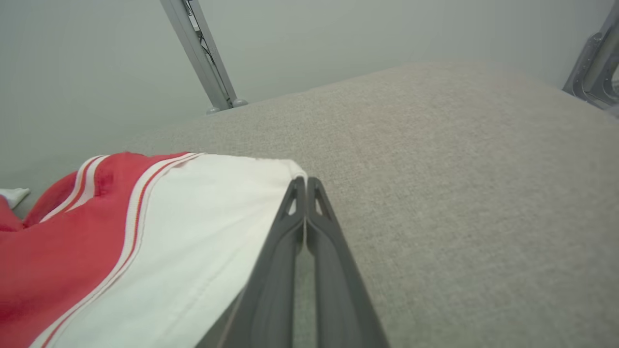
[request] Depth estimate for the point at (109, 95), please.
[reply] ~0.548 meters.
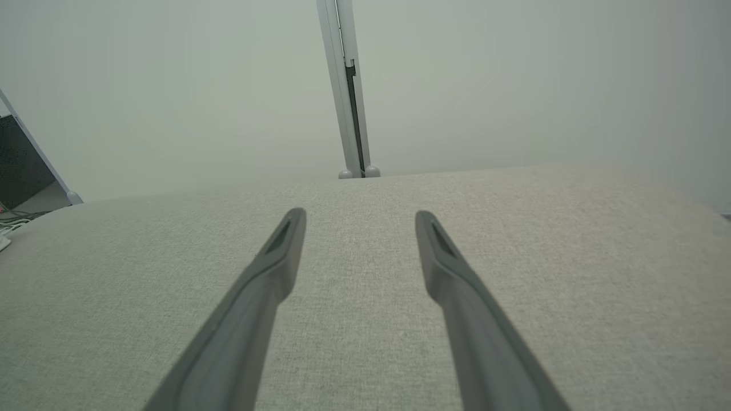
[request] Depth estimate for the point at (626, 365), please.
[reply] ~0.163 meters.
